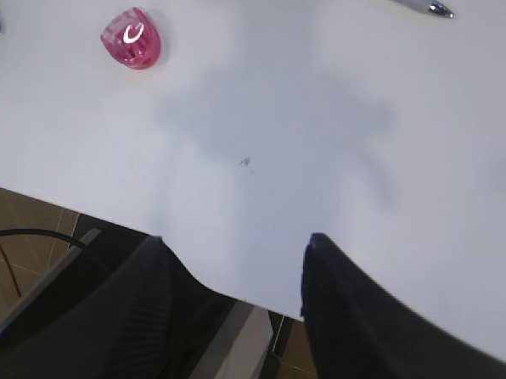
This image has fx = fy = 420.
Prompt: Left or right of the gripper: the pink translucent pencil sharpener seen at x=131, y=39?
Response: left

Prompt: Quick check: fingertips to the pink translucent pencil sharpener seen at x=131, y=39, along the approach axis, how far? Give it in centimeters. Leave out the unit.
Response: 21.1

Prompt: Should the arm shift up or down, in the image from its camera, to be aimed at the pink translucent pencil sharpener seen at x=131, y=39?
Response: up

